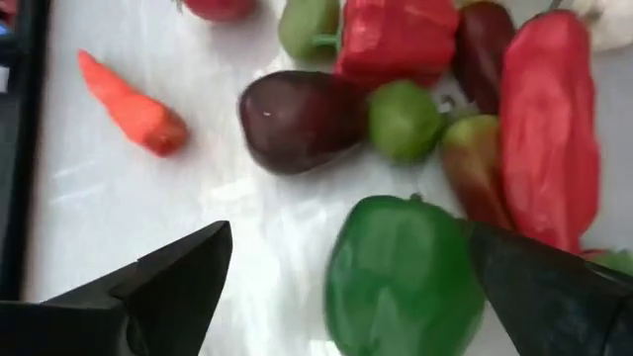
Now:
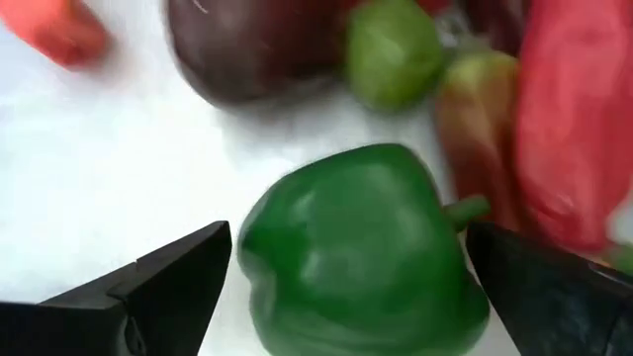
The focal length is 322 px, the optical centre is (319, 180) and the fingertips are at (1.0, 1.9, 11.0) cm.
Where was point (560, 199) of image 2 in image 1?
[540, 221]
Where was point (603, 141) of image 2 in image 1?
[563, 177]
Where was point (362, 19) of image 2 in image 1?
[378, 102]
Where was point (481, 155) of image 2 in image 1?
[480, 191]
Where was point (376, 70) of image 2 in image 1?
[392, 137]
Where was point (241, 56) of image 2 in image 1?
[294, 142]
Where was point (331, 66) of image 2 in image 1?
[359, 139]
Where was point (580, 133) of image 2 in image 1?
[546, 172]
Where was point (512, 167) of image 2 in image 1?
[505, 200]
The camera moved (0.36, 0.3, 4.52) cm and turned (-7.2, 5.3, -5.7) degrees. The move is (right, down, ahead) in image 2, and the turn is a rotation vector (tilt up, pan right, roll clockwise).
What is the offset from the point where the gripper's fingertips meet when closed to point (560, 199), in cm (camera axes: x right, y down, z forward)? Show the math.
In image 1: (540, 221)
Lens distortion: small
Corrected for the turn = (540, 221) rotated by (7.2, -5.3, 5.7) degrees = (494, 198)
Parallax in x = 494 - 560 = -66 px
Pixels from centre = 494 - 319 = 175 px
Depth = (focal length * move right - pixels from centre * move ahead) / parallax = (322 * 0.36 - 175 * 4.52) / (-66) = (115.92 - 791) / (-66) = -675.08 / (-66) = 10.2 cm
Right of the camera = (x - centre x) * depth / focal length = (560 - 319) * 10.2 / 322 = 7.6 cm
Down from the camera = (y - centre y) * depth / focal length = (199 - 180) * 10.2 / 322 = 0.6 cm
From the fingertips = (right, down, depth) - fingertips = (7.6, 0.6, 10.2) - (1.0, 1.9, 11.0) = (6.6, -1.3, -0.8) cm
If I closed now, would that point be between the fingertips? no
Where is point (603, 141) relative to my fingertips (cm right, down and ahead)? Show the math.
In image 1: (563, 177)
Lens distortion: small
Corrected for the turn = (563, 177) rotated by (7.2, -5.3, 5.7) degrees = (521, 159)
Parallax in x = 521 - 603 = -82 px
Pixels from centre = 521 - 319 = 202 px
Depth = (focal length * move right - pixels from centre * move ahead) / parallax = (322 * 0.36 - 202 * 4.52) / (-82) = (115.92 - 913.04) / (-82) = -797.12 / (-82) = 9.7 cm
Right of the camera = (x - centre x) * depth / focal length = (603 - 319) * 9.7 / 322 = 8.6 cm
Down from the camera = (y - centre y) * depth / focal length = (141 - 180) * 9.7 / 322 = -1.2 cm
From the fingertips = (right, down, depth) - fingertips = (8.6, -1.2, 9.7) - (1.0, 1.9, 11.0) = (7.6, -3.1, -1.3) cm
If I closed now, would that point be between the fingertips? no
